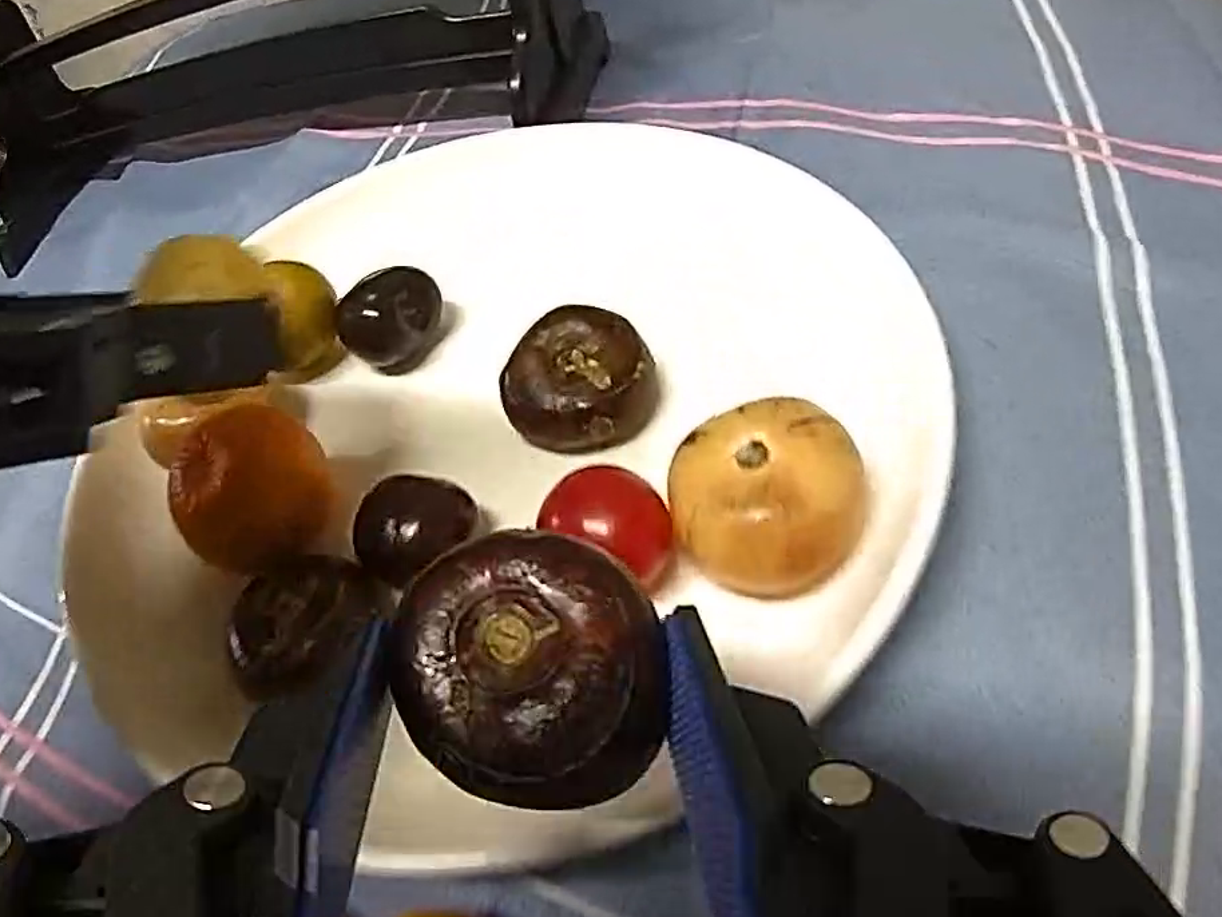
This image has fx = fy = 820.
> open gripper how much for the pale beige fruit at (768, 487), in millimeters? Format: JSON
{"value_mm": 44}
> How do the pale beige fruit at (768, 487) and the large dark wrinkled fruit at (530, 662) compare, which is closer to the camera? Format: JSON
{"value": "large dark wrinkled fruit"}
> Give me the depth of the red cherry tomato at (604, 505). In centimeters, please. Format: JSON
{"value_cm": 18.3}
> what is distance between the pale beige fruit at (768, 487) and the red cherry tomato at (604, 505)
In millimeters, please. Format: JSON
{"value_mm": 37}
